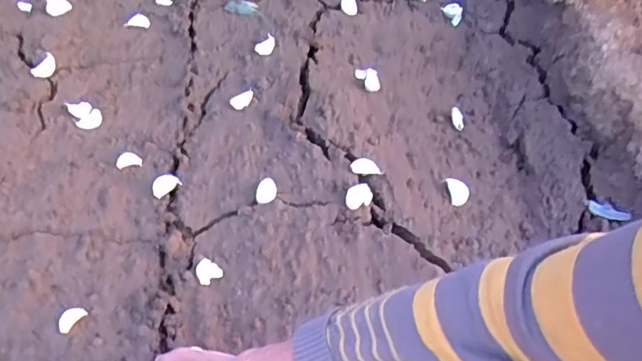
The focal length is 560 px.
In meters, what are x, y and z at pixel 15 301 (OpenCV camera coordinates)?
(-0.319, 0.126, 0.587)

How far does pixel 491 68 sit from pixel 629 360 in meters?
0.717

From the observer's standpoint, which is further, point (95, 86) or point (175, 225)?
point (95, 86)

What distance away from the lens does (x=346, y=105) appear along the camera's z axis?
0.809m

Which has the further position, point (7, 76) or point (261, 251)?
point (7, 76)

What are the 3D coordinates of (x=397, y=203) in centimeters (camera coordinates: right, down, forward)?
(9.6, 2.9, 70.4)

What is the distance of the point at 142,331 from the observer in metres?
0.590

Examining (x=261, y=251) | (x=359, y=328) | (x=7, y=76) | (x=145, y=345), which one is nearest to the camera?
(x=359, y=328)

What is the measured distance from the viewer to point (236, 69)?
0.852 meters

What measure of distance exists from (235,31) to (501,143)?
450 mm

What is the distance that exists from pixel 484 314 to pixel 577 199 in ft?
1.523

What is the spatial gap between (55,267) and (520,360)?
508 millimetres

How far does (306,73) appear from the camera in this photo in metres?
0.853

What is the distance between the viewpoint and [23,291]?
23.46 inches

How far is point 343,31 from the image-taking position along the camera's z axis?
0.926 m

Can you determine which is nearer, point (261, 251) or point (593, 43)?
point (261, 251)

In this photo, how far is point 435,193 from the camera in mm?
734

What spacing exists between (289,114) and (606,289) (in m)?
0.573

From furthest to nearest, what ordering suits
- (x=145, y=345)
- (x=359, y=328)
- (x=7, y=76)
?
(x=7, y=76) > (x=145, y=345) > (x=359, y=328)

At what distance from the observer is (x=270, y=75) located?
84.4 cm

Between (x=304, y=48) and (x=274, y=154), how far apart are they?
8.50 inches

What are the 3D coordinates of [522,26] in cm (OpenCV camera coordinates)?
(33.2, -25.4, 92.7)

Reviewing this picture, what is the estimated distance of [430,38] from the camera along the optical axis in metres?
0.930
